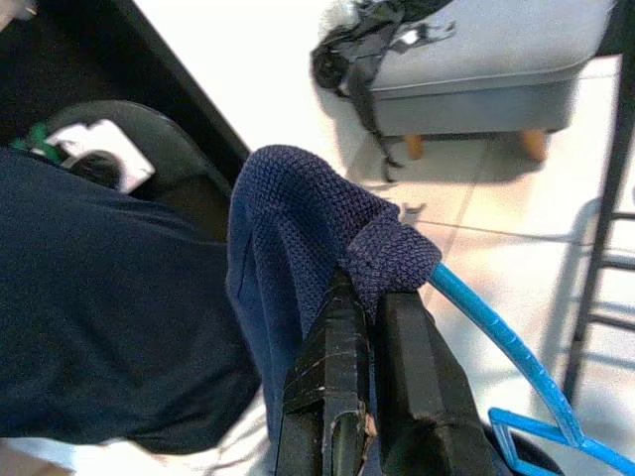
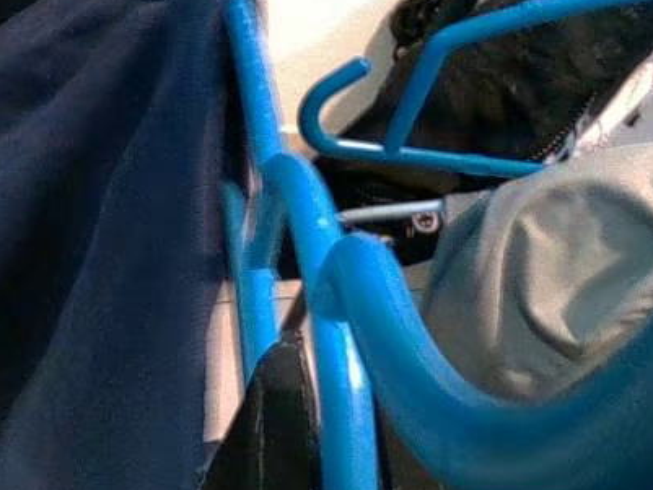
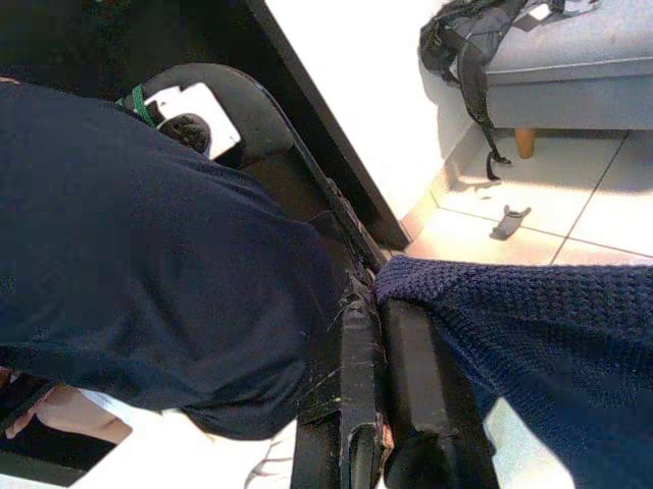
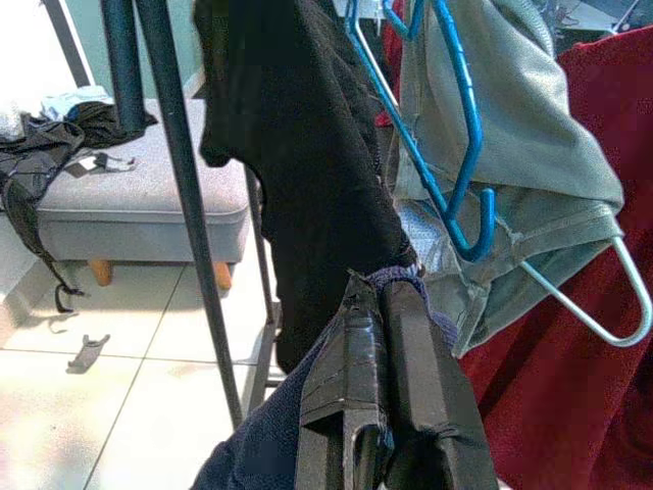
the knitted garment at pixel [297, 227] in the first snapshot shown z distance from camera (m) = 0.108
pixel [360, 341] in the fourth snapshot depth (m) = 0.079
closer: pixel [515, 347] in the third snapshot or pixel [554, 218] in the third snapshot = pixel [515, 347] in the third snapshot
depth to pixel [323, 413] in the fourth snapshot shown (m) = 0.068
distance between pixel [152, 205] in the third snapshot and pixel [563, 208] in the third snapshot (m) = 0.866
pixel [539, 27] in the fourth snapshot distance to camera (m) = 0.216
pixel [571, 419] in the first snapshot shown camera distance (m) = 0.140
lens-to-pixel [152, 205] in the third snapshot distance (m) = 0.321
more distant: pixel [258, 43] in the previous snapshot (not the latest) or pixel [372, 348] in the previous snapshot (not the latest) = pixel [258, 43] in the previous snapshot (not the latest)
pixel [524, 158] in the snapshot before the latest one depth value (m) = 1.010
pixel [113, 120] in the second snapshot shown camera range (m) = 0.167
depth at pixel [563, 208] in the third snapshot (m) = 0.893
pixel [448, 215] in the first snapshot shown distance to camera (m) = 0.975
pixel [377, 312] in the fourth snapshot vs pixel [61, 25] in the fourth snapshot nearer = pixel [377, 312] in the fourth snapshot
